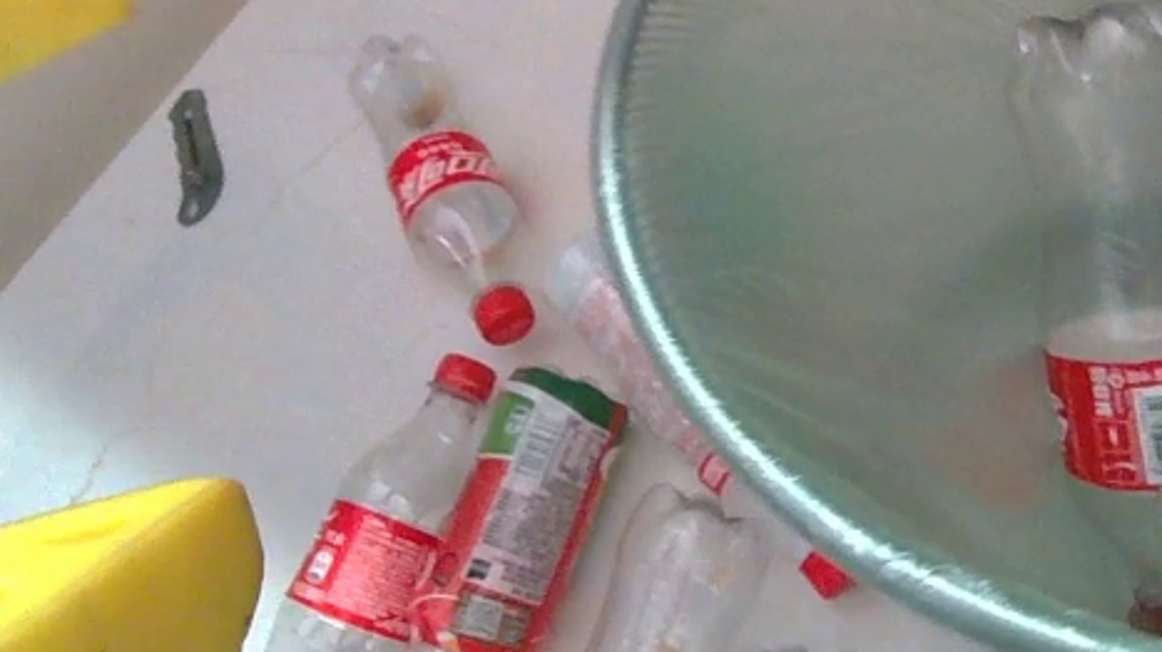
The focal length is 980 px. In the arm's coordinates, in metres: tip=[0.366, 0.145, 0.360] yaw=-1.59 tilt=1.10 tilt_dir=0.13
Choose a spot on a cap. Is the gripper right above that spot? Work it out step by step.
Cap: pixel (501, 312)
Where the gripper would land: below the image
Error right in the image ≈ -0.213 m
Error up in the image ≈ 0.206 m
Image right, in the arm's axes = (cos(yaw), sin(yaw)) = (cos(-1.59), sin(-1.59)) = (-0.019, -1.000)
Image up, in the arm's axes = (-sin(yaw), cos(yaw)) = (1.000, -0.019)
Move = error right · image right + error up · image up = -0.213 · (-0.019, -1.000) + 0.206 · (1.000, -0.019) = (0.210, 0.209) m
Goal = tip + move = (0.366, 0.145) + (0.210, 0.209) = (0.576, 0.354) m
Distance to move = √(0.210² + 0.209²) = 0.296 m
Lined up (within 0.02 m)? 0.296 ≥ 0.02, so no
